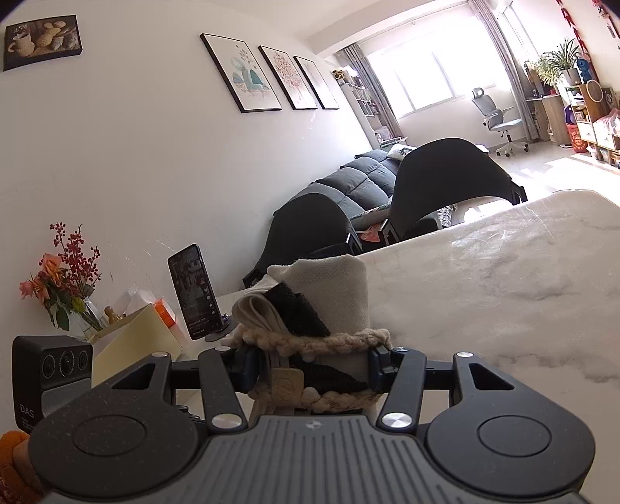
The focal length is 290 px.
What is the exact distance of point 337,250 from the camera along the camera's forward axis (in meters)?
1.290

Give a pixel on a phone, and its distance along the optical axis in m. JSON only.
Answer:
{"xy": [193, 291], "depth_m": 0.500}

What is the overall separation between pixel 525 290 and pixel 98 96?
1.433 metres

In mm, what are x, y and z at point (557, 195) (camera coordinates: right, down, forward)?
(400, -119, 336)

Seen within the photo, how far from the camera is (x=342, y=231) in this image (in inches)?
48.34

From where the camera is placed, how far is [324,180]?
79.76 inches

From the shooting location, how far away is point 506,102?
3301mm

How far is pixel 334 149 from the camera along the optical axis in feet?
8.676

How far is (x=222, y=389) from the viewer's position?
0.071 m

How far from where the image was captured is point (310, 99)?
2434 mm

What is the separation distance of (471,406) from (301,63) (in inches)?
130.61

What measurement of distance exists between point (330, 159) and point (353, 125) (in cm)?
129.9

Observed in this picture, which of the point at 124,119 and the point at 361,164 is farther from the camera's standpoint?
the point at 361,164

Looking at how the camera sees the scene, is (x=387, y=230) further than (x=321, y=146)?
No

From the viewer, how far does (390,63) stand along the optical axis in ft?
12.501

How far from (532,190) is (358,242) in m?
2.099

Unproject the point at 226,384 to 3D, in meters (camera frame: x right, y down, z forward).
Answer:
(-0.024, 0.032, 0.074)

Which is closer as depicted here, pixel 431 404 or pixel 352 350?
pixel 352 350
